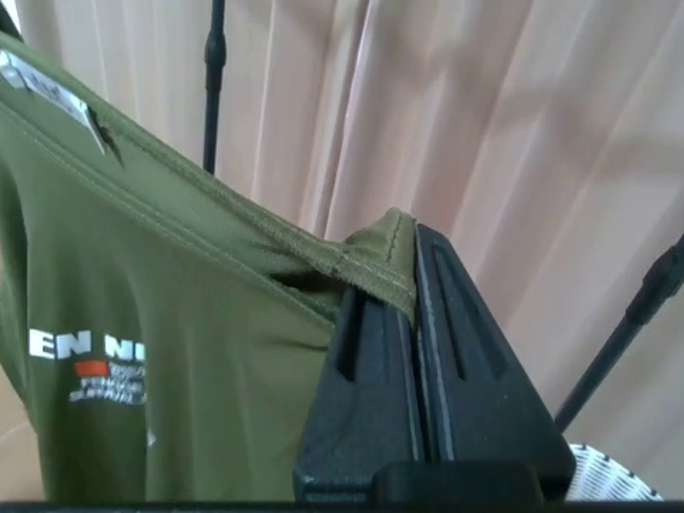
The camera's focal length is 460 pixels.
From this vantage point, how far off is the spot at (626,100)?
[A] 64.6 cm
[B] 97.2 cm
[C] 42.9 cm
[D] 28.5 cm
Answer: [A]
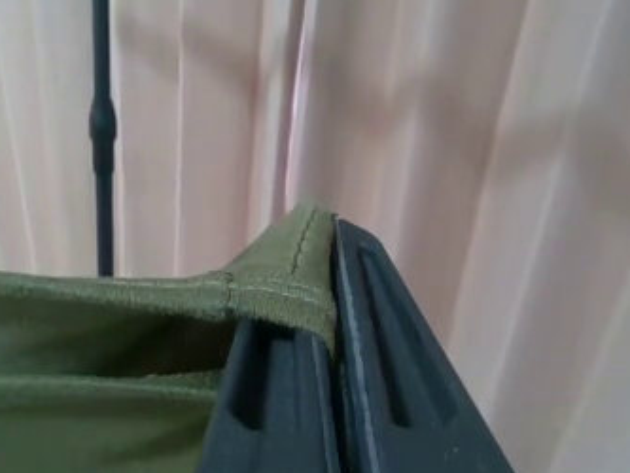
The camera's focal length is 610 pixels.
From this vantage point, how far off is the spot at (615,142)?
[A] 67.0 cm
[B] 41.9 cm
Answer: [A]
